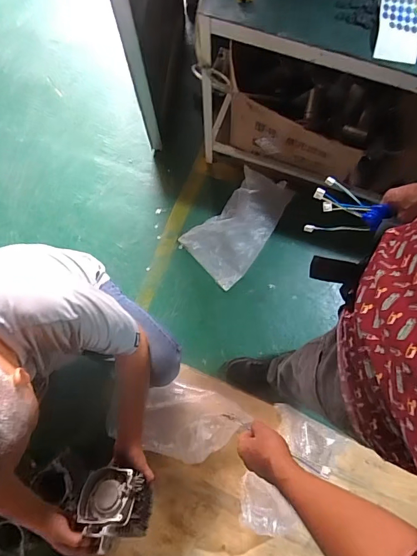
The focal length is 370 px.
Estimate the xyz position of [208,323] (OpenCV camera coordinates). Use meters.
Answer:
(-0.001, 0.178, 1.453)

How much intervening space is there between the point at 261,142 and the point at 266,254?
428mm

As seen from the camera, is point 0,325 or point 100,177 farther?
point 100,177

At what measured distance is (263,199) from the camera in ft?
4.798

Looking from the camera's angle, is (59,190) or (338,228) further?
(59,190)

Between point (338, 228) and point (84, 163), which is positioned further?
point (84, 163)

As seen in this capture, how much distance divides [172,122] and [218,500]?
153.2 centimetres

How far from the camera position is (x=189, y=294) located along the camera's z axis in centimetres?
146.5

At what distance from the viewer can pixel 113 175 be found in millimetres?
1627

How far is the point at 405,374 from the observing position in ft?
0.938

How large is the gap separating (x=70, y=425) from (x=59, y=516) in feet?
1.823

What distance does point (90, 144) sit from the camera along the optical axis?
1.688 metres

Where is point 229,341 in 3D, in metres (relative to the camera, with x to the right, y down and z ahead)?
(0.080, 0.245, 1.440)

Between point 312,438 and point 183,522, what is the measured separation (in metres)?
0.475

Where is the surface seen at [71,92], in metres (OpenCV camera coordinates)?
(-0.631, -0.854, 1.727)

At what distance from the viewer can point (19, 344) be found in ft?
2.331

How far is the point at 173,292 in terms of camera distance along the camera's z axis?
4.767ft

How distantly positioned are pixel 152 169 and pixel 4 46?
959 mm

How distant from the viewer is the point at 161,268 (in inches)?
60.25

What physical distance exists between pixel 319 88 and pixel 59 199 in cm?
112.7

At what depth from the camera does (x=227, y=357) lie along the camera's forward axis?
1.416 m

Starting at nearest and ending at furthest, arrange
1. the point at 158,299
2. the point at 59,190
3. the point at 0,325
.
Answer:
the point at 0,325 → the point at 158,299 → the point at 59,190

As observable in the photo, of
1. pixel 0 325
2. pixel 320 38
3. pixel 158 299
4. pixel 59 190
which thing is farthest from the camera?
pixel 59 190
